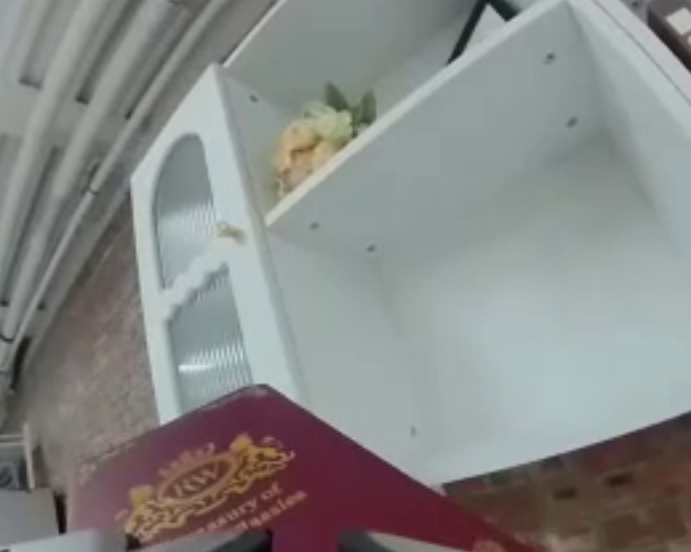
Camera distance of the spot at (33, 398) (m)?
I'd say 2.393 m.

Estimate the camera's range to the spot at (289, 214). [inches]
It's 18.5 in away.

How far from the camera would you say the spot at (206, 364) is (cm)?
Looks like 50.7 cm.

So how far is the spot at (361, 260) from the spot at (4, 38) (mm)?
I get 1630 mm.

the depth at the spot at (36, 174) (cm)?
About 128.6 cm from the camera.

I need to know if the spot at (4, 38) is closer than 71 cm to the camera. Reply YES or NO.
NO

